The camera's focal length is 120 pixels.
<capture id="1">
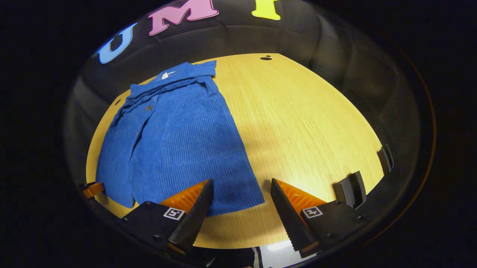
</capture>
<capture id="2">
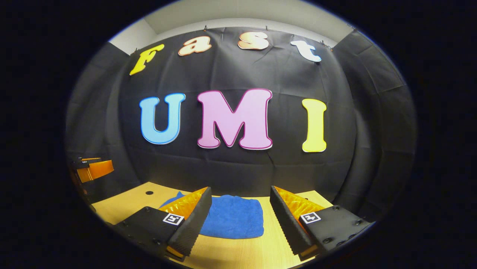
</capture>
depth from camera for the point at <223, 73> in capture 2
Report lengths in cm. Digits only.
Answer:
55.1
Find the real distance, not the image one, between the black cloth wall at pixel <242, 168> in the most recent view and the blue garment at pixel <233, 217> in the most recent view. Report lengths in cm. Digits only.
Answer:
26.6
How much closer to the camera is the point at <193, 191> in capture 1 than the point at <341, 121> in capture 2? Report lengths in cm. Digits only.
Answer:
41.9
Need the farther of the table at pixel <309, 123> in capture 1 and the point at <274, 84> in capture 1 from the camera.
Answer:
point at <274, 84> in capture 1
